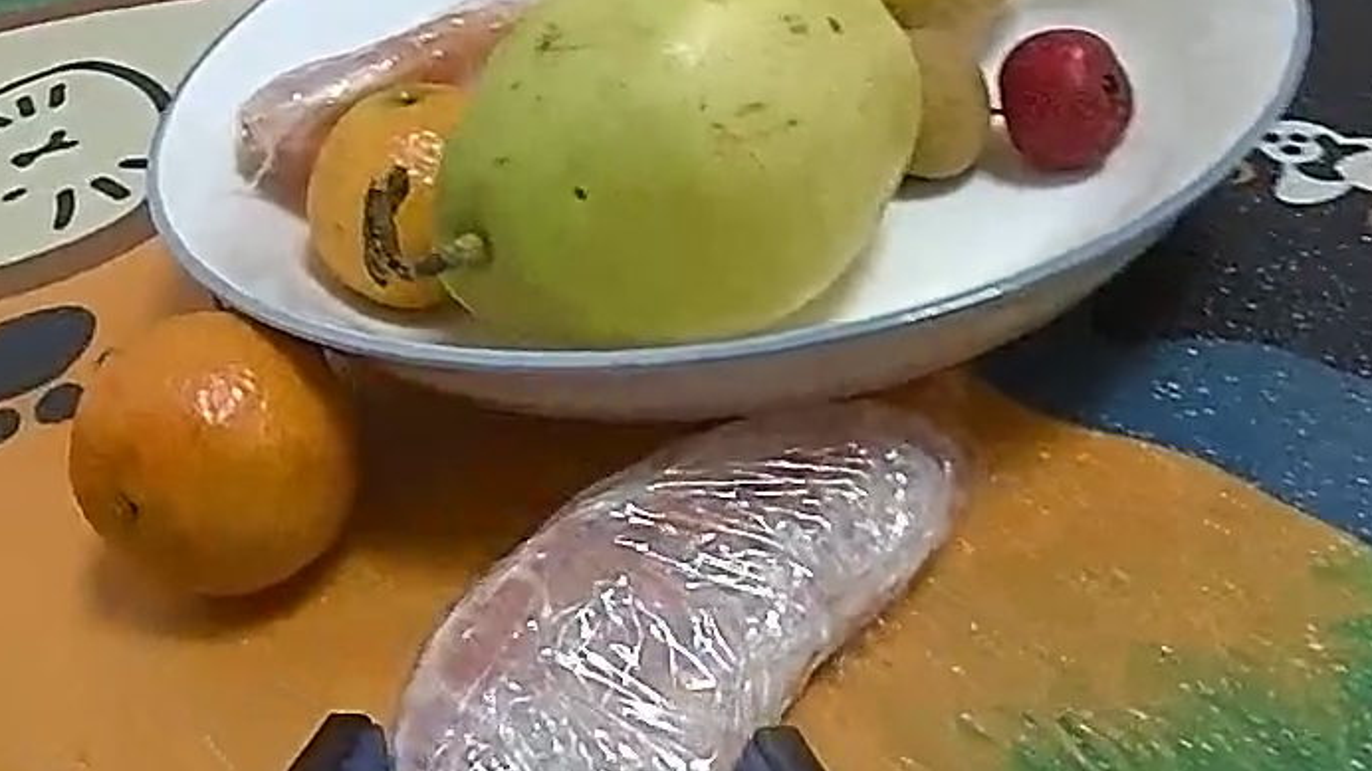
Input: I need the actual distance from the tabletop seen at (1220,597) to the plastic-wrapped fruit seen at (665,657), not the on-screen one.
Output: 8.1 cm
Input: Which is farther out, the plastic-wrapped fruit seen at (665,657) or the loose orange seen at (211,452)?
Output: the loose orange
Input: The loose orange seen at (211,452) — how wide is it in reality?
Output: 4.2 cm
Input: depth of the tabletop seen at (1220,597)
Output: 18.0 cm
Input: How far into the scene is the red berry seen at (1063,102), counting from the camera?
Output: 23.7 cm
